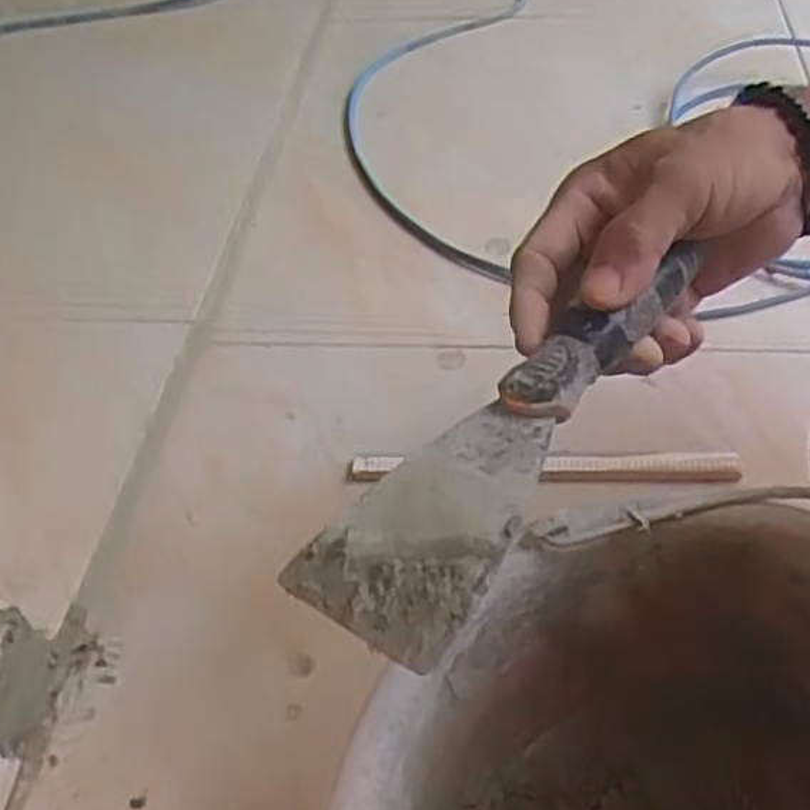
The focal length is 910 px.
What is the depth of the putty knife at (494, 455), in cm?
31.6
